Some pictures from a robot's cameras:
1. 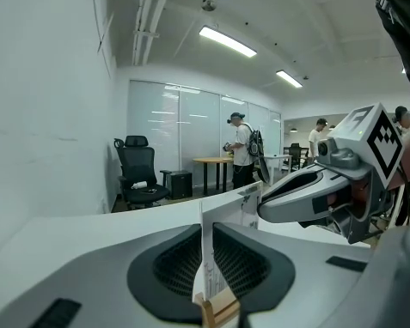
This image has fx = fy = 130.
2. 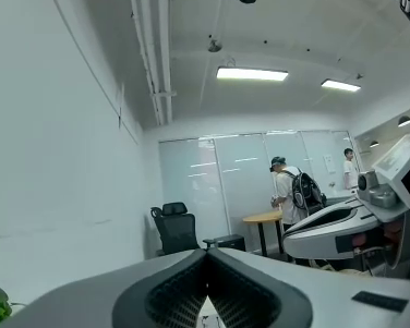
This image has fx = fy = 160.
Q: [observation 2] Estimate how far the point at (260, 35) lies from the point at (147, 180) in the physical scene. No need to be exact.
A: 3.3 m
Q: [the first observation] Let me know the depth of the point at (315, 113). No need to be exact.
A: 3.7 m
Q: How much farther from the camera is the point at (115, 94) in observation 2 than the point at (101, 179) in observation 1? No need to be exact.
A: 0.2 m
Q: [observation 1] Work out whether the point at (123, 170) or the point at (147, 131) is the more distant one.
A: The point at (147, 131)
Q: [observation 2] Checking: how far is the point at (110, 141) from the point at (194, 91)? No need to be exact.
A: 2.4 m
